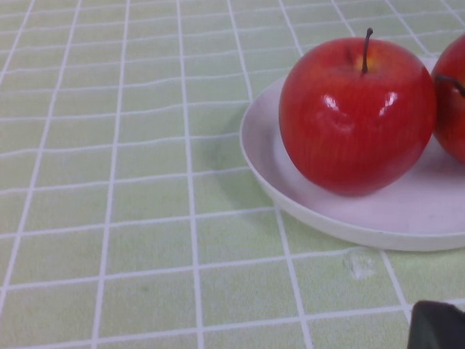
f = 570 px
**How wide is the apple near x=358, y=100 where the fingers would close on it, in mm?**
79 millimetres

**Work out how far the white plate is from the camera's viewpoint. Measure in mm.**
311 millimetres

